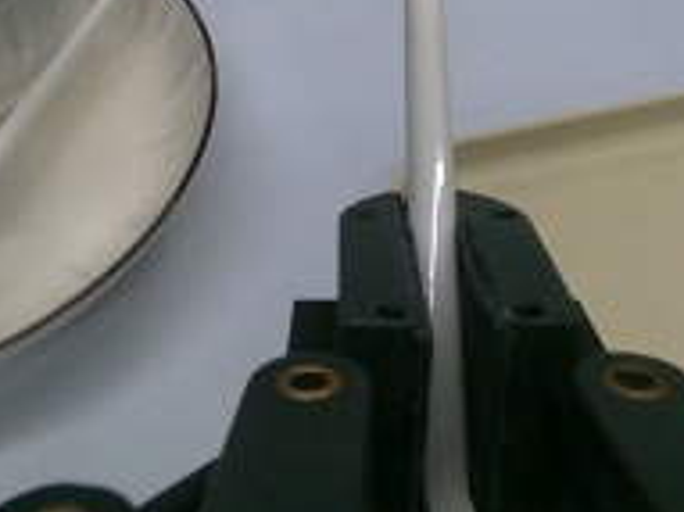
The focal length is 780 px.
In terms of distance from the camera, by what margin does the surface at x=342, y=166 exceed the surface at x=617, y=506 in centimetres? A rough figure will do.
18
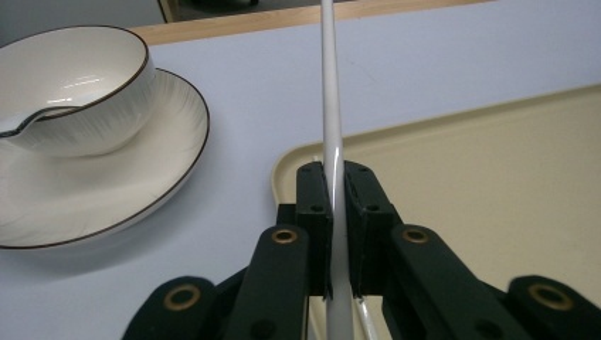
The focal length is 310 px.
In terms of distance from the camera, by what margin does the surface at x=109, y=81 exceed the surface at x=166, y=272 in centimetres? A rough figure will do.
6
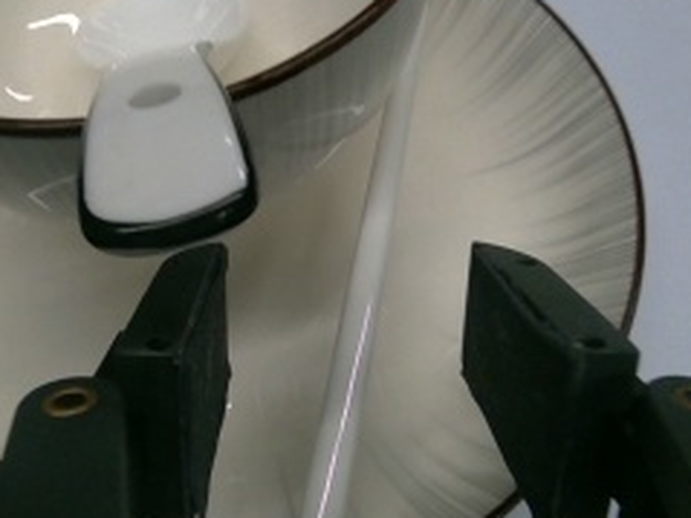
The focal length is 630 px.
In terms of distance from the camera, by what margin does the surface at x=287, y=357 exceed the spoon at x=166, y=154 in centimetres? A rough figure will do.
7
